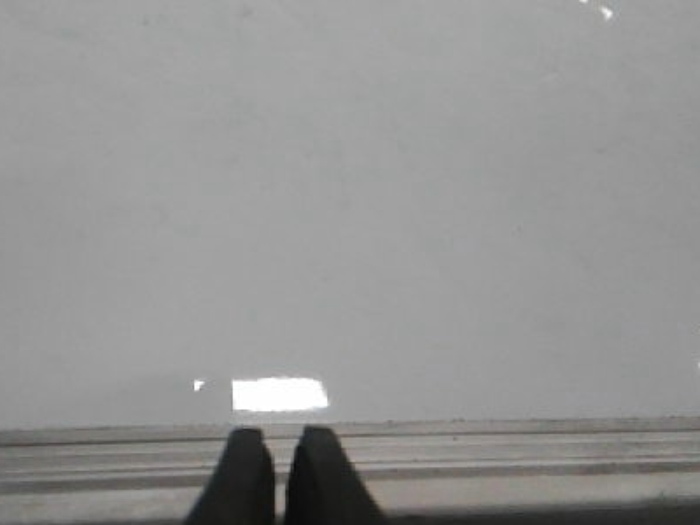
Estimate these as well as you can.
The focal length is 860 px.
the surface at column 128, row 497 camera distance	0.163m
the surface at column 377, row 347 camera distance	0.181m
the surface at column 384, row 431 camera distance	0.180m
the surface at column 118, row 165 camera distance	0.171m
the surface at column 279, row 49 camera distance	0.180m
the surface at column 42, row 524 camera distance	0.158m
